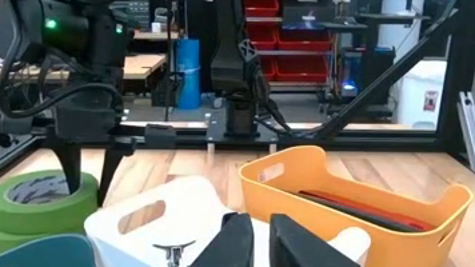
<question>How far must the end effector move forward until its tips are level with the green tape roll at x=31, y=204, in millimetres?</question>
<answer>306 mm.</answer>
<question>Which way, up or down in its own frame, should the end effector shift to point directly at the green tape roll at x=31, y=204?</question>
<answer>Down.</answer>
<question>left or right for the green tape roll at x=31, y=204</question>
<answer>Left.</answer>
